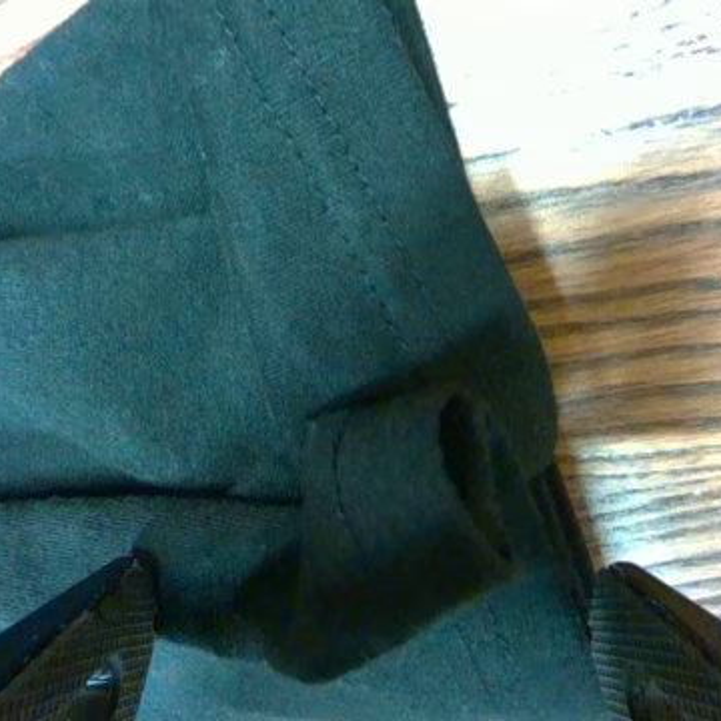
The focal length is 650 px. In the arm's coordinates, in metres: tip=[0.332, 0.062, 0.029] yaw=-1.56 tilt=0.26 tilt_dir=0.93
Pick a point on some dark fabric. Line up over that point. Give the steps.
Dark fabric: at (147, 333)
Where the gripper would land: (379, 569)
Error right in the picture ≈ -0.049 m
Error up in the picture ≈ 0.031 m
Picture right, in the arm's axes = (cos(yaw), sin(yaw)) = (cos(-1.56), sin(-1.56)) = (0.011, -1.000)
Picture up, in the arm's axes = (-sin(yaw), cos(yaw)) = (1.000, 0.011)
Move = error right · picture right + error up · picture up = -0.049 · (0.011, -1.000) + 0.031 · (1.000, 0.011) = (0.030, 0.049) m
Goal = tip + move = (0.332, 0.062) + (0.030, 0.049) = (0.362, 0.111) m
Length of the move = √(0.030² + 0.049²) = 0.057 m
Already lined up (within 0.02 m)? 0.057 ≥ 0.02, so no
